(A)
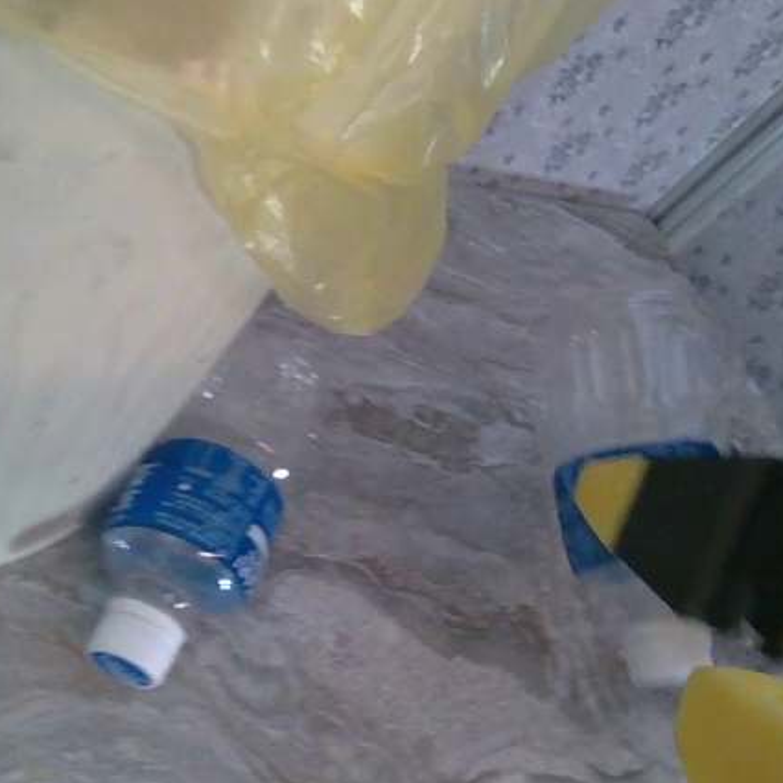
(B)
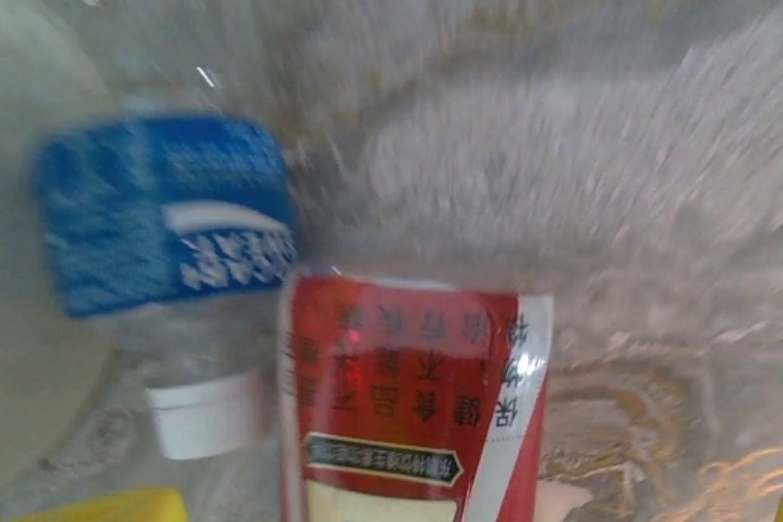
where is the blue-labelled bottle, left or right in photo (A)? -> left
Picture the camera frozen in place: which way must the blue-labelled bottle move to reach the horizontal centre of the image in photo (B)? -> right
